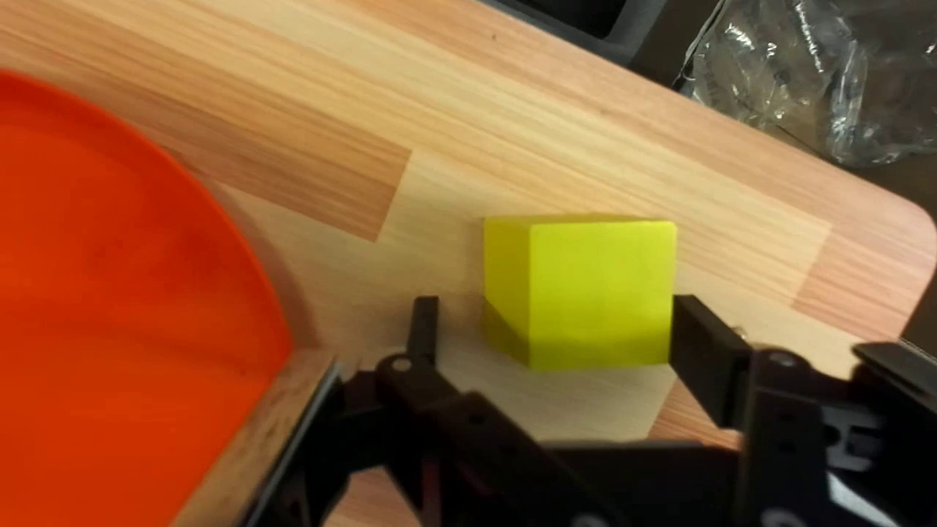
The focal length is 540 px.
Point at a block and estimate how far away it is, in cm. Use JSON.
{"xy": [580, 269], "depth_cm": 14.6}
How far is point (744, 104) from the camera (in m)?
0.771
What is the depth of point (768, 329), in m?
0.193
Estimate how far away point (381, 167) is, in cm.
17.5
